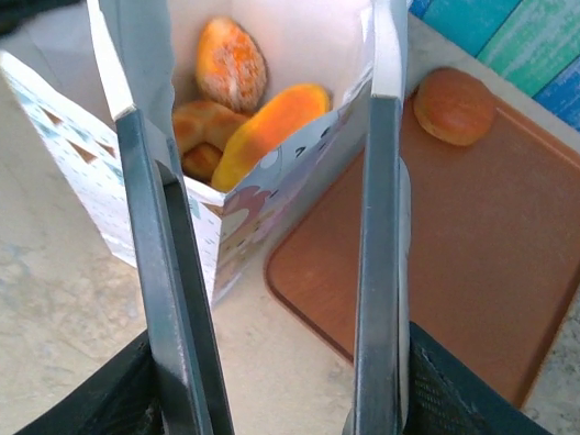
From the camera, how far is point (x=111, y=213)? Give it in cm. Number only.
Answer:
27.4
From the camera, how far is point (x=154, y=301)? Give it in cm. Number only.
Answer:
8.0
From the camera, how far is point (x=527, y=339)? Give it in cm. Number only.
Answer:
44.1
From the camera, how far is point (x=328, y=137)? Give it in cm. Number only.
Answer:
20.1
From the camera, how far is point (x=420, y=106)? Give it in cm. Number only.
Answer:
50.7
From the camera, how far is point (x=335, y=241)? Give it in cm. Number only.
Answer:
44.3
